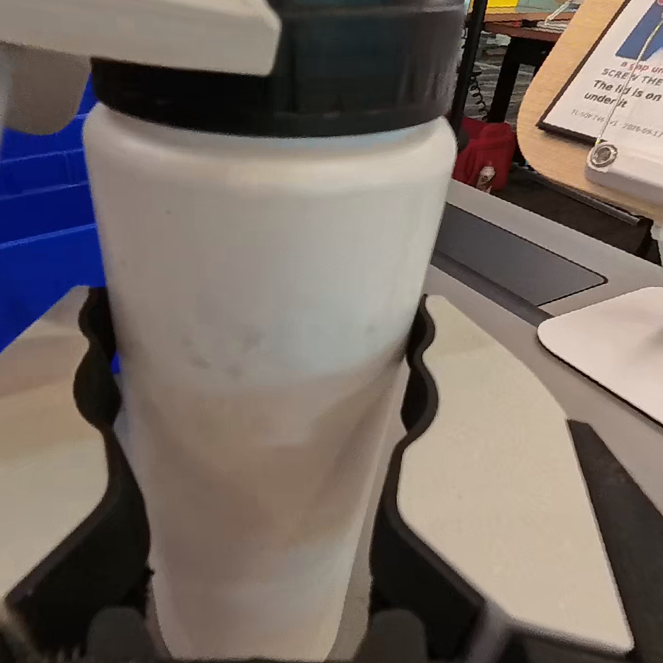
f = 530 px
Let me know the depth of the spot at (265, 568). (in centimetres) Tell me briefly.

Depth: 13.0 centimetres.

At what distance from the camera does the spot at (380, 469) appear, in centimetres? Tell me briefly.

Approximately 27.7 centimetres.

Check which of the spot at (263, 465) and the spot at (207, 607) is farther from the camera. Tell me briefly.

The spot at (207, 607), by depth.

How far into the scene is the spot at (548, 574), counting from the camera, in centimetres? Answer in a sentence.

I'd estimate 6.9 centimetres.

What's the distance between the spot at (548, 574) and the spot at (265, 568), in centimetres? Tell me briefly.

Looks like 8.1 centimetres.

